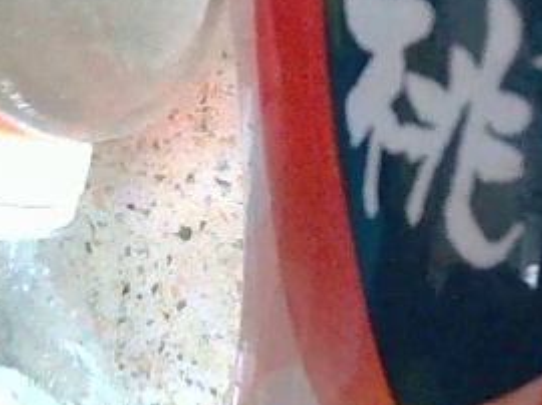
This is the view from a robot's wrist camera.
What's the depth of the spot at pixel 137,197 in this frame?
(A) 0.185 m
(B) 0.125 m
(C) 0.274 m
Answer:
A
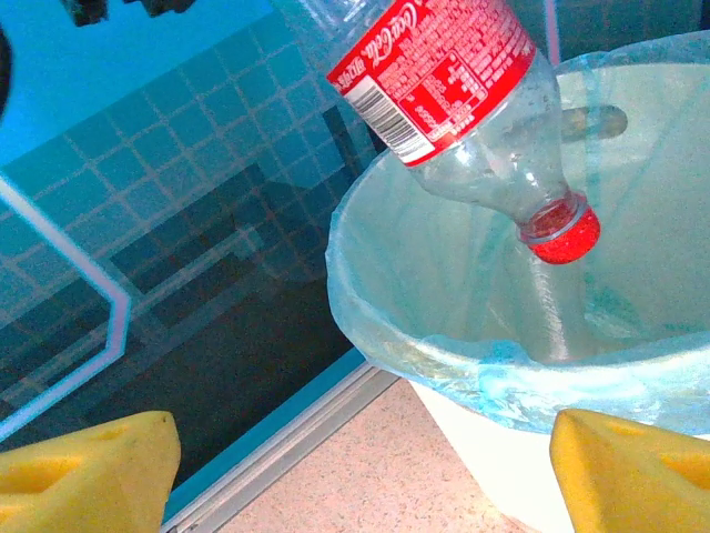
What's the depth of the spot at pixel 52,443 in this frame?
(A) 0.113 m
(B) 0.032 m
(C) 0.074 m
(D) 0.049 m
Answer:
C
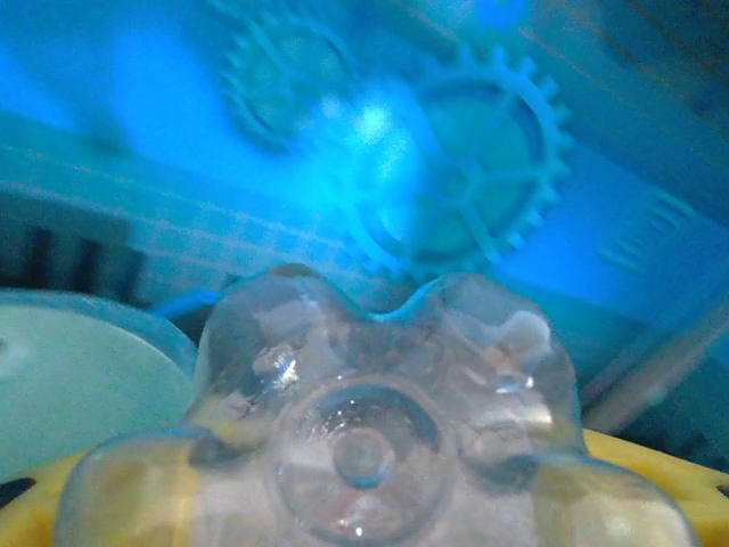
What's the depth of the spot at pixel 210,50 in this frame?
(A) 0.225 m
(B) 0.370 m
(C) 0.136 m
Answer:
B
